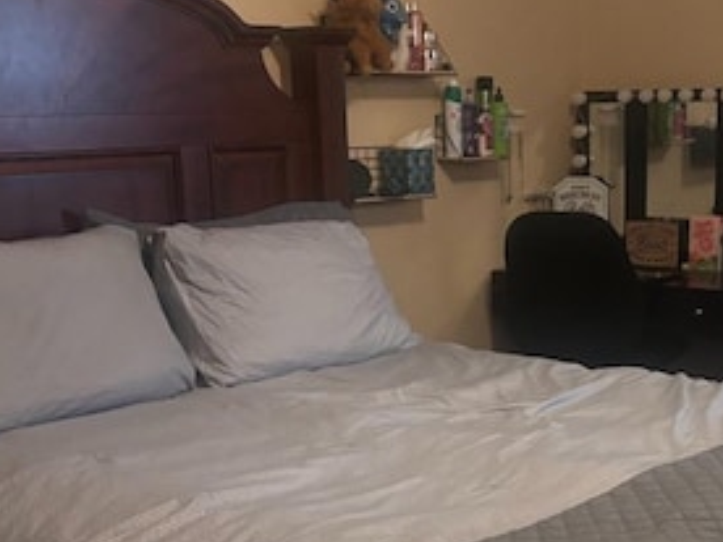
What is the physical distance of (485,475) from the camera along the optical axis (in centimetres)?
186

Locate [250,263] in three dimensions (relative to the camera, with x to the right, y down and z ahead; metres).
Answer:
(-0.23, -0.01, 2.67)

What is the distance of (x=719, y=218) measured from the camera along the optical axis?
151 inches

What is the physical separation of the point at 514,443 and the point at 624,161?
226 cm

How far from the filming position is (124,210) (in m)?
2.88

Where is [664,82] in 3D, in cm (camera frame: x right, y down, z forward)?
(102, -64, 403)

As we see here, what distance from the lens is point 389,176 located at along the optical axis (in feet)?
11.6

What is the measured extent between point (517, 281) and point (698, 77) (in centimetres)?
98

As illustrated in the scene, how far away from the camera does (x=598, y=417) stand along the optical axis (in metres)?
2.19

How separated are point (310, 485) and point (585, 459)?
0.45 metres

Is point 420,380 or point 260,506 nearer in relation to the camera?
point 260,506

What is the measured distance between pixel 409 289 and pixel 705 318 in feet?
2.99

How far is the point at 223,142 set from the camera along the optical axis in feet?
10.1

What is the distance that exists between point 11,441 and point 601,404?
3.49 ft

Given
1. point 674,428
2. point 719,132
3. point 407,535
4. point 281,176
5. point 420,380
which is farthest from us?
point 719,132

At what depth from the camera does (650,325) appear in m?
3.59

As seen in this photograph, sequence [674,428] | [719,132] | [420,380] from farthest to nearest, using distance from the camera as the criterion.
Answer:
[719,132] → [420,380] → [674,428]

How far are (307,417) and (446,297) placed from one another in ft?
5.32

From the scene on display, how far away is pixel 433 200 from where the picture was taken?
3.77 meters

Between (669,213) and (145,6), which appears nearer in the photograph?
(145,6)

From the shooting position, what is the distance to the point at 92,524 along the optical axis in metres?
1.70

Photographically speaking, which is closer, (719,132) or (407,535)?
(407,535)

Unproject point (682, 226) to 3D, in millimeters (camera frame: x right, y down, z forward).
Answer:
(1050, -151, 3885)
